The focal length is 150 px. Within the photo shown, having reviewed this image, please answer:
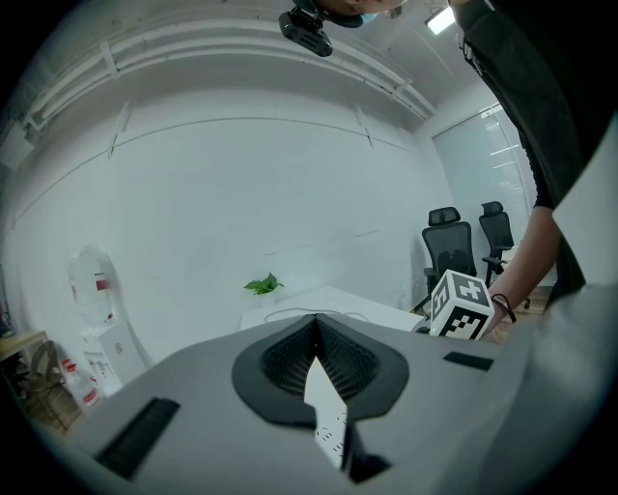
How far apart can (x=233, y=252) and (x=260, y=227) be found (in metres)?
0.231

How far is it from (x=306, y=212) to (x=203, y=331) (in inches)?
41.67

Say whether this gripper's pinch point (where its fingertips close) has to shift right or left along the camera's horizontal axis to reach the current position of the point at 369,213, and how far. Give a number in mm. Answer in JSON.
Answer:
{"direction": "right", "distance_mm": 526}

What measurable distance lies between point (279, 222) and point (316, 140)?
0.815 m

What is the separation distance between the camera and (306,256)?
1.010 m

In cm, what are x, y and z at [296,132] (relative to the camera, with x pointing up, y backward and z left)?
(94.5, -103.9, 11.8)

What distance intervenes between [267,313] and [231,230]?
540 mm

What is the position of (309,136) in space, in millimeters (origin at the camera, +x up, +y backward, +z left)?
(937, -1082, 13)

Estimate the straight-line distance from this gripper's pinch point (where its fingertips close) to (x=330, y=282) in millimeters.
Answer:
996

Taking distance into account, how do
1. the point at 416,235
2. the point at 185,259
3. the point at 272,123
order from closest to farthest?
the point at 185,259 → the point at 272,123 → the point at 416,235

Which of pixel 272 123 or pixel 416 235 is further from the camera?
pixel 416 235

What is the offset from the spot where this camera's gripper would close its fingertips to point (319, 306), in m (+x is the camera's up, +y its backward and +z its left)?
(-0.261, -0.602, -0.034)

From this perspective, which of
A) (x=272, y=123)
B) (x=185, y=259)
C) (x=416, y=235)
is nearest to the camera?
(x=185, y=259)

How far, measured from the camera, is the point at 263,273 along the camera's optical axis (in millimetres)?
891

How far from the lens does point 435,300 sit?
0.169 metres

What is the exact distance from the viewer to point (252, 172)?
89.6 centimetres

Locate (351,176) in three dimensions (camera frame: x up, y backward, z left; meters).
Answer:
(0.624, -1.214, -0.359)

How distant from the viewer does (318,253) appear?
1.045 meters

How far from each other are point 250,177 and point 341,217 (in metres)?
0.736

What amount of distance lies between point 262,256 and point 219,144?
860mm

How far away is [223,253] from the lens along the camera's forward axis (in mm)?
807

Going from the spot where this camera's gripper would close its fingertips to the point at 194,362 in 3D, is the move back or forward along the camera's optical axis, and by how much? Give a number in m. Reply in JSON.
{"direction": "back", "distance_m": 0.056}

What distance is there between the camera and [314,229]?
41.14 inches

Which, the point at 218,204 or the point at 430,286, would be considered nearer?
the point at 218,204

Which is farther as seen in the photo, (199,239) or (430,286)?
(430,286)

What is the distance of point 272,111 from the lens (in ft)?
3.167

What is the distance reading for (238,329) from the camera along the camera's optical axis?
79.3cm
